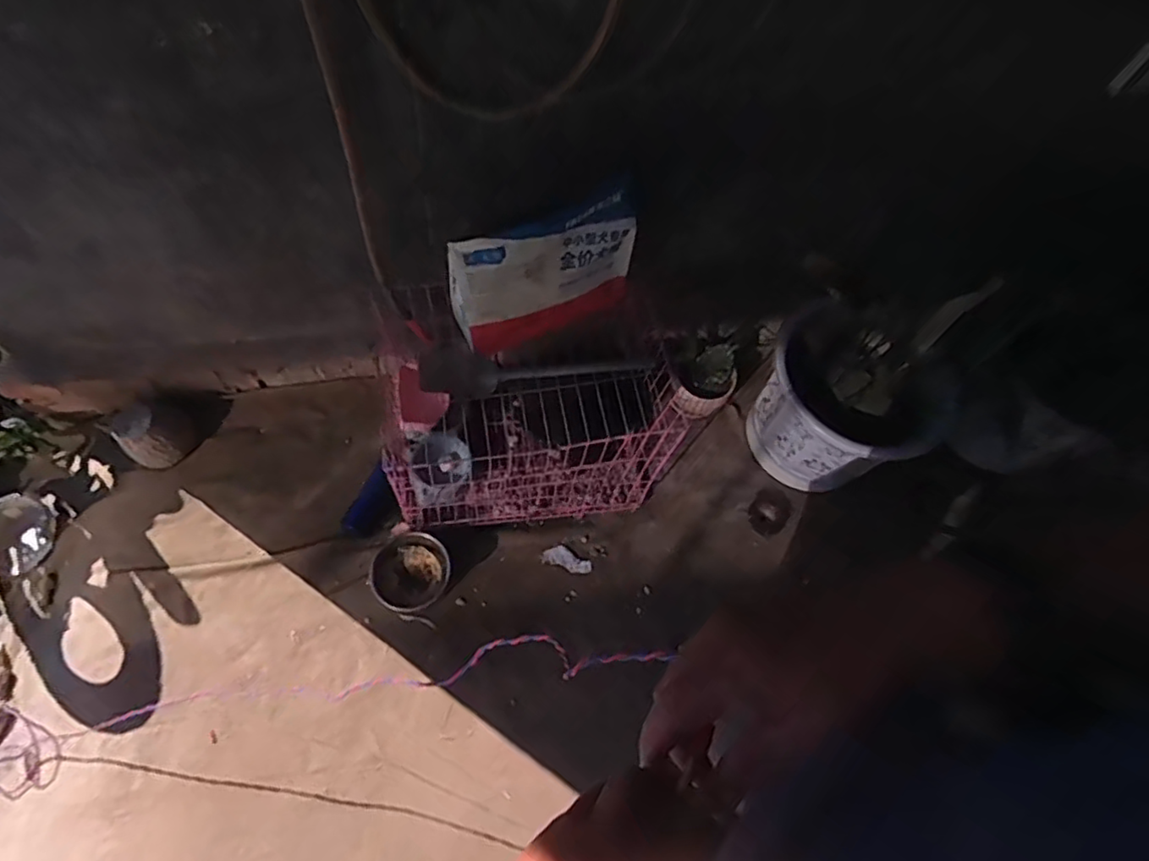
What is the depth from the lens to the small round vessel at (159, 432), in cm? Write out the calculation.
Opposite edges: (109, 434), (199, 435)
Physical size parallel to the image plane ~ 19.1 cm
Apparent size = sqrt((199 - 109)**2 + (435 - 434)**2) = 90 px
Focal length ~ 630 px
Distance from the camera = focal length * physical size / apparent size = 630 * 19.1 / 90 = 133.7 cm
